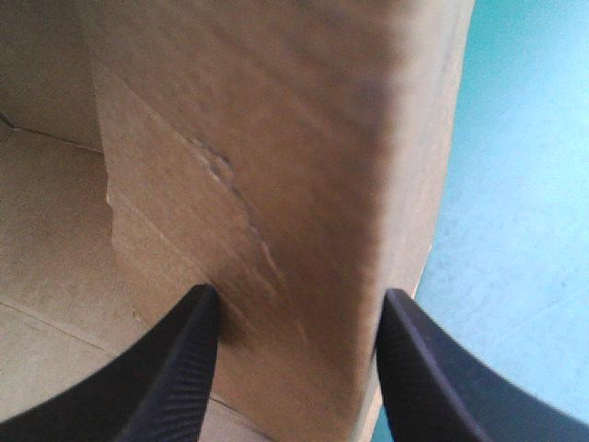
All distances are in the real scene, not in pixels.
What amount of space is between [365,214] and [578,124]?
230 millimetres

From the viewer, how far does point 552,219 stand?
0.228 m

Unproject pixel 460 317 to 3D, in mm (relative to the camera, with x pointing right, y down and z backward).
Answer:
(77, 54, -210)

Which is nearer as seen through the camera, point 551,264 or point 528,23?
point 551,264

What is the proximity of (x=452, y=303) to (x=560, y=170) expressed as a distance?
0.096m

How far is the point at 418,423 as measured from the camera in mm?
89

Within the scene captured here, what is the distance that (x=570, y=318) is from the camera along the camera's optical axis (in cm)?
20.3

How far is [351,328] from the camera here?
0.321ft

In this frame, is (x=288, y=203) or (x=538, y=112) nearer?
(x=288, y=203)

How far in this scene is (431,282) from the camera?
22.1 centimetres

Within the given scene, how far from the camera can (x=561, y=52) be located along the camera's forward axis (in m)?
0.282

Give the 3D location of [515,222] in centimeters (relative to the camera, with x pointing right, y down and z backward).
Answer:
(11.2, 1.1, -23.0)

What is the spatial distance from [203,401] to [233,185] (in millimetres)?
52

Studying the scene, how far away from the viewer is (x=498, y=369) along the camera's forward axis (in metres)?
0.197

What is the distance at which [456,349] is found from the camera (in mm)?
89

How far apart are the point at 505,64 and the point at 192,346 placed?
0.879 feet

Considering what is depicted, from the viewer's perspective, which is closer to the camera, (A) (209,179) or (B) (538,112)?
(A) (209,179)

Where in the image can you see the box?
(258, 138)
